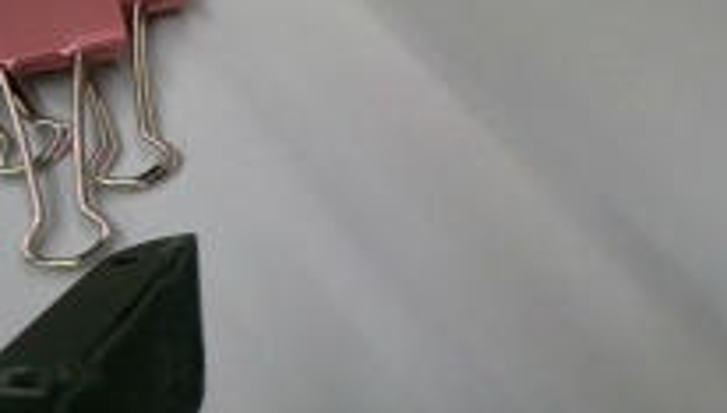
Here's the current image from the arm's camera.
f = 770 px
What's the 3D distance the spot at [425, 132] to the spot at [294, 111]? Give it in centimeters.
Approximately 3.2 centimeters
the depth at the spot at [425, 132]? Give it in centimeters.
Approximately 18.0 centimeters
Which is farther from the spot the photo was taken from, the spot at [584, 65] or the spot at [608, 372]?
The spot at [584, 65]
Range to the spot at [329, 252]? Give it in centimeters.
Approximately 16.4 centimeters
